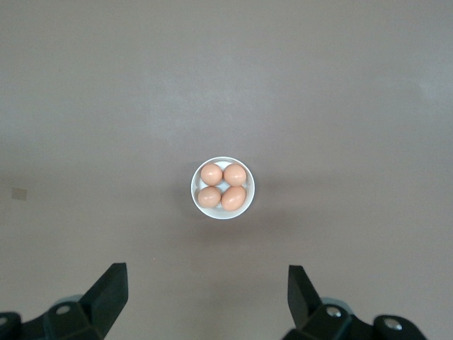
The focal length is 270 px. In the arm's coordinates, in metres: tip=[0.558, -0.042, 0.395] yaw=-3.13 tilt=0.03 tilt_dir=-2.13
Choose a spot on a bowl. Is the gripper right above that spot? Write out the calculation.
Bowl: pixel (217, 212)
Spot straight below the gripper: (218, 183)
Error right in the picture ≈ -0.002 m
Error up in the picture ≈ -0.054 m
Picture right, in the arm's axes = (cos(yaw), sin(yaw)) = (cos(-3.13), sin(-3.13)) = (-1.000, -0.012)
Picture up, in the arm's axes = (-sin(yaw), cos(yaw)) = (0.012, -1.000)
Move = error right · picture right + error up · picture up = -0.002 · (-1.000, -0.012) + (-0.054) · (0.012, -1.000) = (0.001, 0.054) m
New position = tip + move = (0.558, -0.042) + (0.001, 0.054) = (0.559, 0.012) m
Length of the move = √(0.001² + 0.054²) = 0.054 m
Lined up (within 0.02 m)? 0.054 ≥ 0.02, so no
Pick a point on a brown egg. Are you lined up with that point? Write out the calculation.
Brown egg: pixel (233, 198)
Spot straight below the gripper: (218, 183)
Error right in the picture ≈ 0.030 m
Error up in the picture ≈ -0.024 m
Picture right, in the arm's axes = (cos(yaw), sin(yaw)) = (cos(-3.13), sin(-3.13)) = (-1.000, -0.012)
Picture up, in the arm's axes = (-sin(yaw), cos(yaw)) = (0.012, -1.000)
Move = error right · picture right + error up · picture up = 0.030 · (-1.000, -0.012) + (-0.024) · (0.012, -1.000) = (-0.030, 0.024) m
New position = tip + move = (0.558, -0.042) + (-0.030, 0.024) = (0.528, -0.018) m
Length of the move = √((-0.030)² + 0.024²) = 0.038 m
Lined up (within 0.02 m)? 0.038 ≥ 0.02, so no
